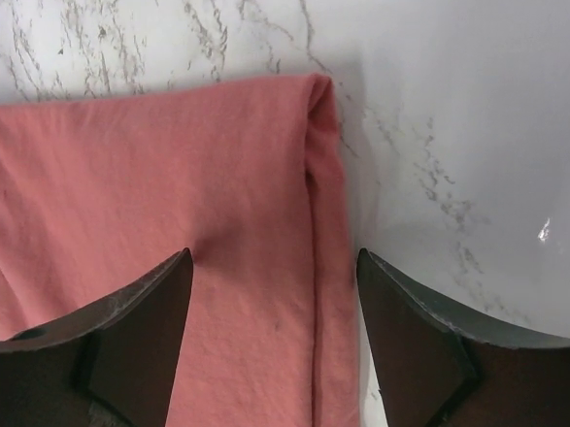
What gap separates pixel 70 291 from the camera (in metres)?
0.219

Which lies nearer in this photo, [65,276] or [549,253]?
[549,253]

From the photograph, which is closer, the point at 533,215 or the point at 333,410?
the point at 533,215

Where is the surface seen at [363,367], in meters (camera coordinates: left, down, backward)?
(-0.035, 0.068, -0.168)

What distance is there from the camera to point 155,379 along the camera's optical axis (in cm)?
10.4

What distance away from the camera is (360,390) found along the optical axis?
0.564 ft

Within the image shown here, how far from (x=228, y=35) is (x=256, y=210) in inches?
2.88

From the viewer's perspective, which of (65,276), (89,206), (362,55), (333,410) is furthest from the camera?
(65,276)

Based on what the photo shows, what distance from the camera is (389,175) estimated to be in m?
0.139

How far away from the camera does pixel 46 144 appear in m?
0.203

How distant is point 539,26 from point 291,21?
3.12 inches

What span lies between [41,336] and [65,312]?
0.579 ft

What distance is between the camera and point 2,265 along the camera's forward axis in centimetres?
23.3

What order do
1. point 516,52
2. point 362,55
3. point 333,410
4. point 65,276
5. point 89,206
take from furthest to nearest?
1. point 65,276
2. point 89,206
3. point 333,410
4. point 362,55
5. point 516,52

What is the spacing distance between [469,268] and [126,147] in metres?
0.153

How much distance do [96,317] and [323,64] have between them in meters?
0.111

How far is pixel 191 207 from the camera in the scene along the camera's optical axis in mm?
162

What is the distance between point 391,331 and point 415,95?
0.077 metres

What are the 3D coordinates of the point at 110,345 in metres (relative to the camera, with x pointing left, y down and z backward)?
(0.036, 0.027, -0.076)

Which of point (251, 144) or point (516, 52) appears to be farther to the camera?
point (251, 144)

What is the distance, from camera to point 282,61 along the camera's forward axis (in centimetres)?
14.6

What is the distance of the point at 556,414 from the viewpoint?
1.92 inches

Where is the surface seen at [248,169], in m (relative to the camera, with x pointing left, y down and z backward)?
(0.014, -0.017, -0.146)
